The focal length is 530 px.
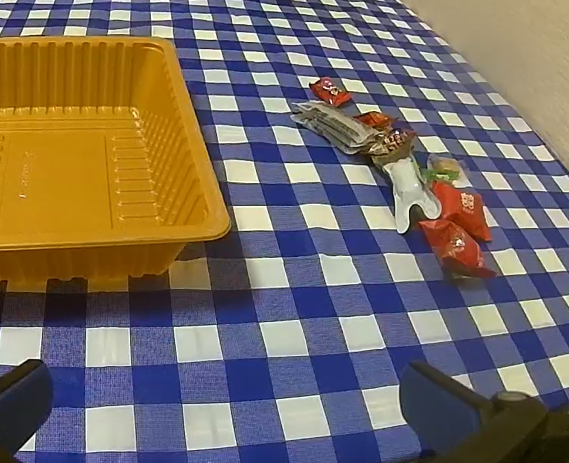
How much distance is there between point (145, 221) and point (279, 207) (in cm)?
10.8

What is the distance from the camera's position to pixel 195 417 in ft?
0.928

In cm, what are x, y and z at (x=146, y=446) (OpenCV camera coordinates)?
(-7.3, 11.6, 26.3)

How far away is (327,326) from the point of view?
0.351m

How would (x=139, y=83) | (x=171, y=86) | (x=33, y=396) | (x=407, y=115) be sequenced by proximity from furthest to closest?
(x=407, y=115) > (x=139, y=83) > (x=171, y=86) > (x=33, y=396)

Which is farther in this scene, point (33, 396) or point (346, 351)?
point (346, 351)

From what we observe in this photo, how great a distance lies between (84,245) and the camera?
0.278 meters

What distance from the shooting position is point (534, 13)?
2.013 ft

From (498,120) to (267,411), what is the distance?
508 mm

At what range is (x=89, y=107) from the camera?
475 millimetres

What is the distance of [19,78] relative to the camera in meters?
0.439

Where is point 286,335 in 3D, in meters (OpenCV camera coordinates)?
(0.002, 0.067, 0.339)

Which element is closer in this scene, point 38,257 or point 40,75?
point 38,257

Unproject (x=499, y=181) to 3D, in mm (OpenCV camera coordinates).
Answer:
(230, -52, 531)

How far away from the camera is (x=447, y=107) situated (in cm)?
62.6

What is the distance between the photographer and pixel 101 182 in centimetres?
40.4

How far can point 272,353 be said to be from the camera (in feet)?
1.067

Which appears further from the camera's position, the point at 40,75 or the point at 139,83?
the point at 139,83

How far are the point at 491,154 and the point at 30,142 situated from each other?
481 millimetres

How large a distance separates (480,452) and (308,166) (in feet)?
1.350

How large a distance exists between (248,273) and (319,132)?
202 millimetres

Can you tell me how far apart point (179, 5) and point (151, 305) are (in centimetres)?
51.8

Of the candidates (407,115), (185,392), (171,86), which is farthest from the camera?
(407,115)
